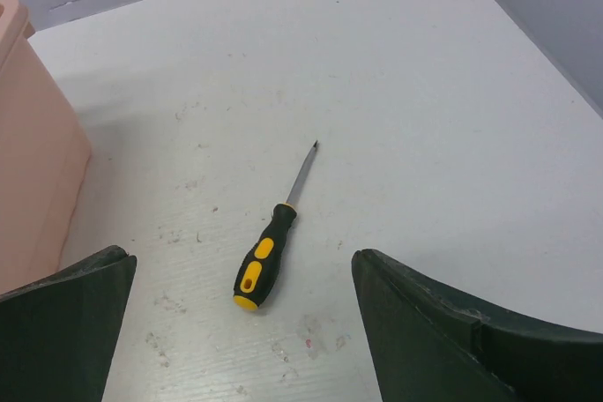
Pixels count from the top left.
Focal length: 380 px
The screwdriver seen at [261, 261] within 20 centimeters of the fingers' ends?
Yes

